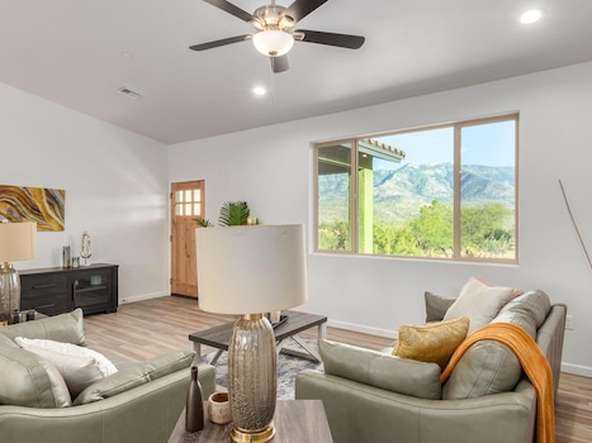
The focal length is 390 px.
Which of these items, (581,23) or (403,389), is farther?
(581,23)

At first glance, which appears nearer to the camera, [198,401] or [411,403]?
[198,401]

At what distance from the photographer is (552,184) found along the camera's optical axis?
370cm

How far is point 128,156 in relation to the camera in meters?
6.35

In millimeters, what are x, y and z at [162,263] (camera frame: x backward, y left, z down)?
(-6915, 2406, 765)

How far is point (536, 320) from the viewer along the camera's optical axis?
2366 mm

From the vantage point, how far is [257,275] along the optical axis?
1.17m

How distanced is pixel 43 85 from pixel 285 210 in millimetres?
3504

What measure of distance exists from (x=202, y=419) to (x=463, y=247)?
3.66 m

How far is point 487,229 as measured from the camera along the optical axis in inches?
163

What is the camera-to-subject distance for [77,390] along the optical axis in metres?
1.62

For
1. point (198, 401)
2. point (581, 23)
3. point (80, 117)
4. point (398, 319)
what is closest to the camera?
point (198, 401)

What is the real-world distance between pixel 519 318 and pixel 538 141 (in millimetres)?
2403

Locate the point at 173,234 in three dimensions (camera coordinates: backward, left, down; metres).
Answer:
(-7.02, 2.25, 0.24)

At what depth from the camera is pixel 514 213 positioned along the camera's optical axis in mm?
3988

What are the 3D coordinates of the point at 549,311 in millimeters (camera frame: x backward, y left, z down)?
(-2870, -1796, 646)

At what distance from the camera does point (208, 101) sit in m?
4.98

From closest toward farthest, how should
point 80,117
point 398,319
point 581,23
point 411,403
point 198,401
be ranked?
point 198,401 → point 411,403 → point 581,23 → point 398,319 → point 80,117

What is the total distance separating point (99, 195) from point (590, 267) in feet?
20.3

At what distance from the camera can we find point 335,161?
5.20 metres

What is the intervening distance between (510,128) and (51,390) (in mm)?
4330

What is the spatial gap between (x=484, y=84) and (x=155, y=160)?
5.18m

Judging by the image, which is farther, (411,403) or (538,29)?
(538,29)
